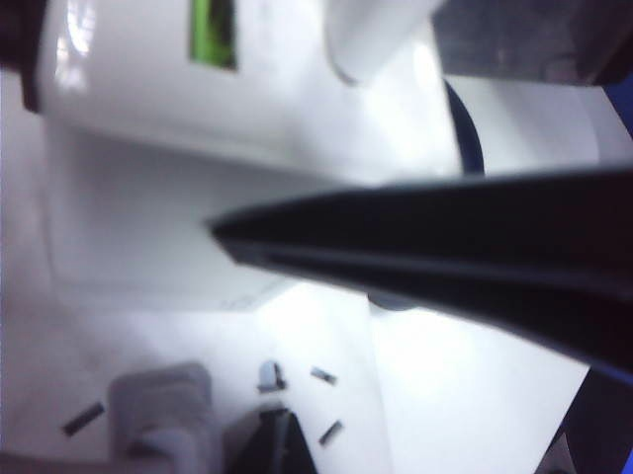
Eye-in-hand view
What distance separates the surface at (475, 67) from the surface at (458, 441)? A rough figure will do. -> 21 centimetres
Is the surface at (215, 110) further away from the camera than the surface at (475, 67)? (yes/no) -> no
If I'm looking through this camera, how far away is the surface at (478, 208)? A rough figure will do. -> 4 centimetres
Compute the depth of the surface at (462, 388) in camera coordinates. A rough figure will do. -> 24 centimetres
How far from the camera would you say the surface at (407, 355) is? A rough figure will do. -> 23 centimetres
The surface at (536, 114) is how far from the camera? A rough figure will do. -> 27 centimetres
